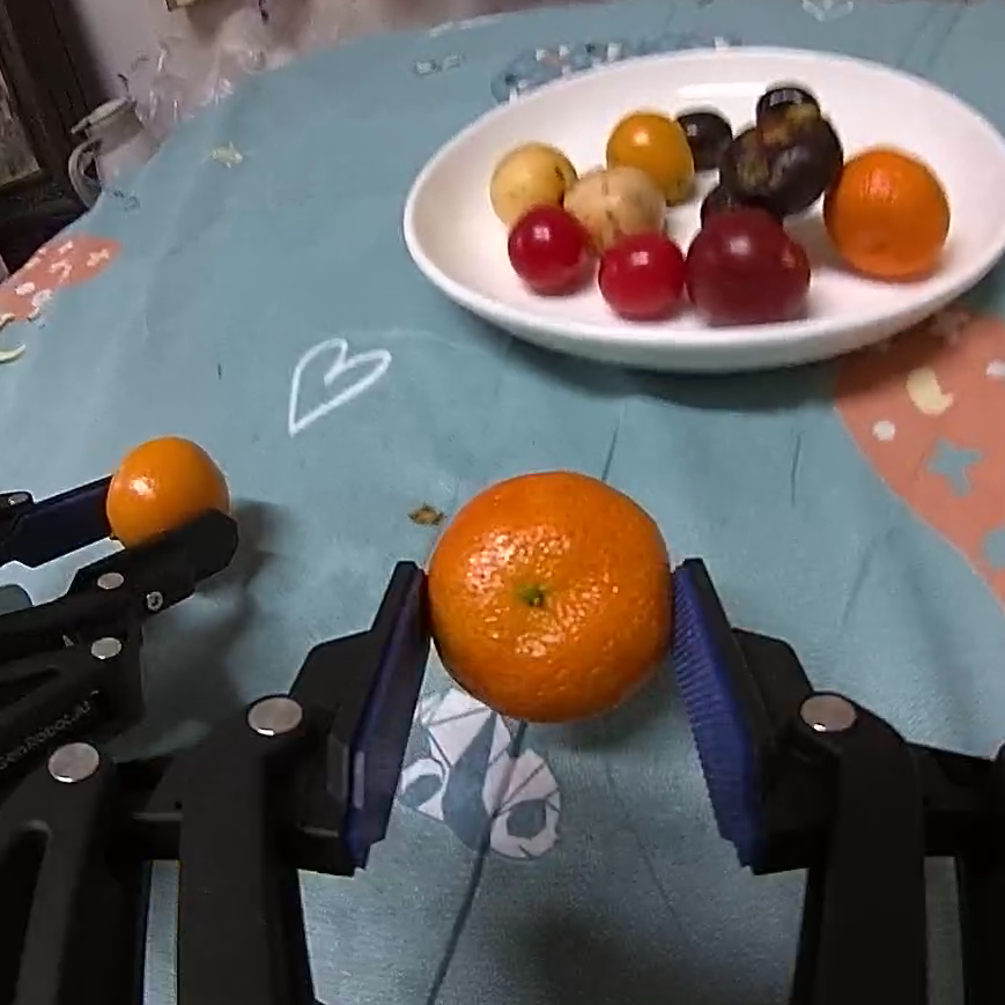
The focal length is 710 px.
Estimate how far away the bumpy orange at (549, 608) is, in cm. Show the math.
Real size ≈ 4.2 cm
Edge pixels: (544, 474), (555, 721)
Apparent size = √((555 − 544)² + (721 − 474)²) = 247 px
Depth = focal length × real size ÷ apparent size = 710 × 4.2 ÷ 247 = 12.1 cm
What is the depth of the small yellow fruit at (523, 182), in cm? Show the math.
Real size ≈ 3.6 cm
Edge pixels: (491, 197), (570, 162)
Apparent size = √((570 − 491)² + (197 − 162)²) = 86 px
Depth = focal length × real size ÷ apparent size = 710 × 3.6 ÷ 86 = 29.7 cm
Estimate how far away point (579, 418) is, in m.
0.225
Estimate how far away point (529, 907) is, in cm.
12.4
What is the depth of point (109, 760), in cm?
6.2
